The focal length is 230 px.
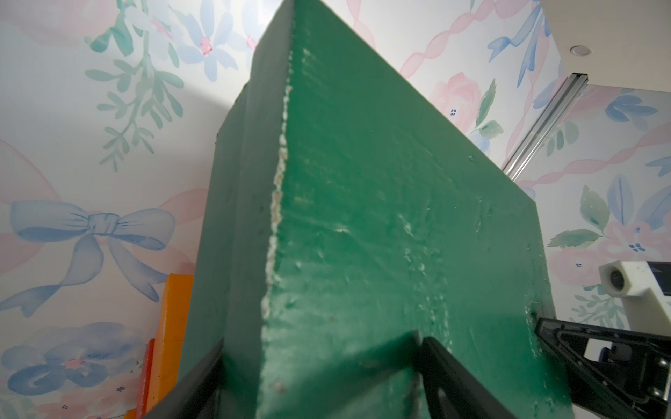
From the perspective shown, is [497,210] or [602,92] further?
[602,92]

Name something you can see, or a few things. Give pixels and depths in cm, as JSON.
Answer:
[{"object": "green box", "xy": [381, 217], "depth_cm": 8.6}]

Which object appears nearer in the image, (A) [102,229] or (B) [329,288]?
(B) [329,288]

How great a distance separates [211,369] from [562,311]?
75.2 cm

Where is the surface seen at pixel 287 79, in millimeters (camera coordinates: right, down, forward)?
(-13, -37, 68)

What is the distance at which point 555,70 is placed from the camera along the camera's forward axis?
52.5cm

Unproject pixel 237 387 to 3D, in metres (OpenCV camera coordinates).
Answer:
(-0.025, 0.043, 0.062)

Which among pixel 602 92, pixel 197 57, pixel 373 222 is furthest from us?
pixel 602 92

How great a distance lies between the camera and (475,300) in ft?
0.422

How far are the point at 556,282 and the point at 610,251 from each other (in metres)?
0.113

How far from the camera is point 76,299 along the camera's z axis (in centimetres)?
30.6

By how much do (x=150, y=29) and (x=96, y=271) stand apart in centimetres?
27.9

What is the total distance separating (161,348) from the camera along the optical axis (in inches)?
9.22

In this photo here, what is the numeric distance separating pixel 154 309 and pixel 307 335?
1.372ft

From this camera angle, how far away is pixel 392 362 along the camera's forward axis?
80mm

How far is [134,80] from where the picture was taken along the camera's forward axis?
23.7 centimetres

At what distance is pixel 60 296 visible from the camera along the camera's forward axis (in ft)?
0.973

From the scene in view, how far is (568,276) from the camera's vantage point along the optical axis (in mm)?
538
